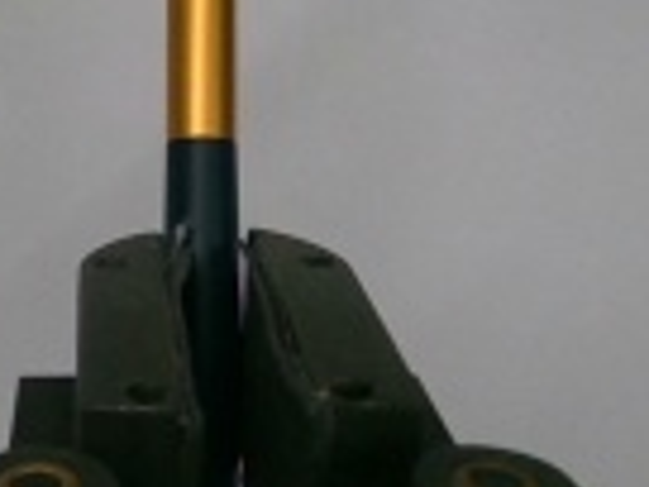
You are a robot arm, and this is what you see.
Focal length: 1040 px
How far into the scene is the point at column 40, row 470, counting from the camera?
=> 7.0 cm
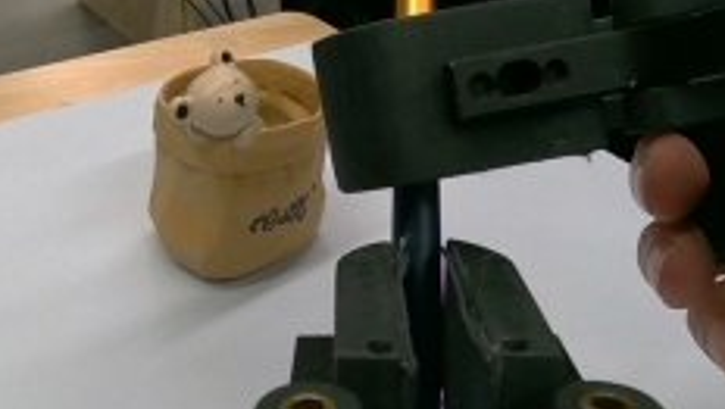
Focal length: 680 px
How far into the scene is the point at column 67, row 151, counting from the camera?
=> 38.6 cm
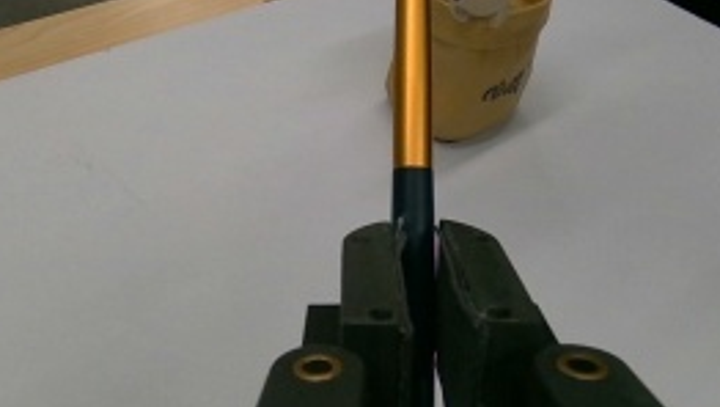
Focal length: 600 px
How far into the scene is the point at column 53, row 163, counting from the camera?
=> 31.4 cm
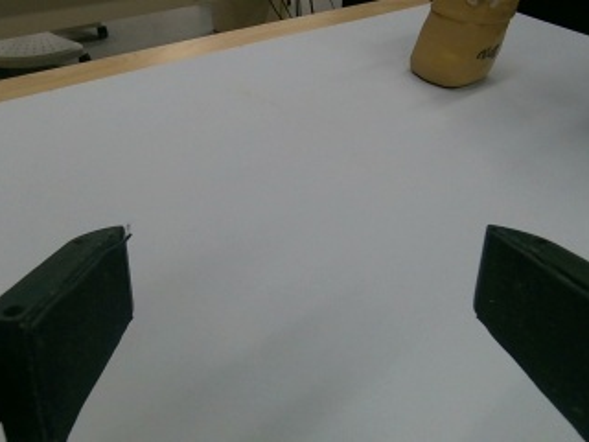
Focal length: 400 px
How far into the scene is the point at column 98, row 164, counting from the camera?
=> 27.9 cm
